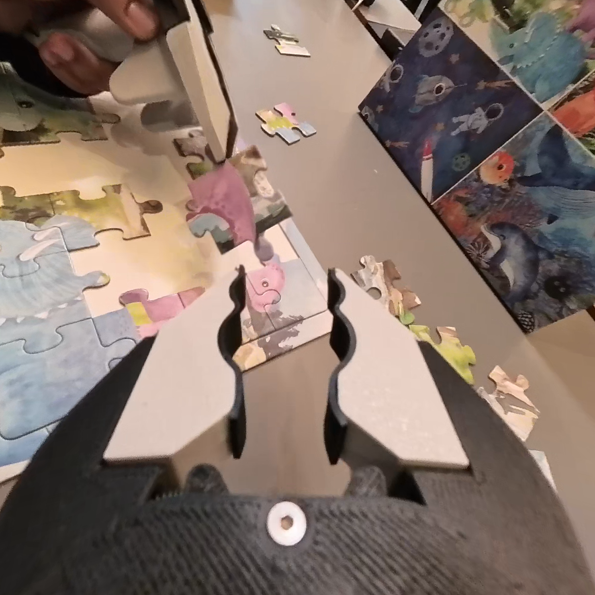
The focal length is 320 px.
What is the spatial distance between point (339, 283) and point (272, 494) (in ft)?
0.385

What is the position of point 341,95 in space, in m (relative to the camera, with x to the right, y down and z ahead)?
(0.053, -0.243, 0.391)

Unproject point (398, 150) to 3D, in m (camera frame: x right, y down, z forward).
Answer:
(0.109, -0.159, 0.354)

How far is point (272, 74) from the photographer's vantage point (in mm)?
359

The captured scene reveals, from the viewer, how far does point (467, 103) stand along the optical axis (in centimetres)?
30.8

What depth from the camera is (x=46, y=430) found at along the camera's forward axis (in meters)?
0.144

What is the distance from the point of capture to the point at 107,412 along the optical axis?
0.070 metres

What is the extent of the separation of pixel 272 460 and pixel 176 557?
0.136 metres

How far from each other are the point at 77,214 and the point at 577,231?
1.201ft

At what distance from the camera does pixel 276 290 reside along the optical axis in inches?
8.82

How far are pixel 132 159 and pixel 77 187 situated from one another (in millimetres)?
46

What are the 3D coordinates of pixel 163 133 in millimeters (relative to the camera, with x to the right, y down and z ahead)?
(-108, -131, 257)

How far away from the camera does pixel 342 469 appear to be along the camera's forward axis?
0.598 ft

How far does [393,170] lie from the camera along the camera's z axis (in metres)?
0.351

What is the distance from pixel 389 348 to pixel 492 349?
22.8cm

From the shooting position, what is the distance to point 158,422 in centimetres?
6.8

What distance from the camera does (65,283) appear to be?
176mm

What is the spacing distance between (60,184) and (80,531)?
0.729 ft
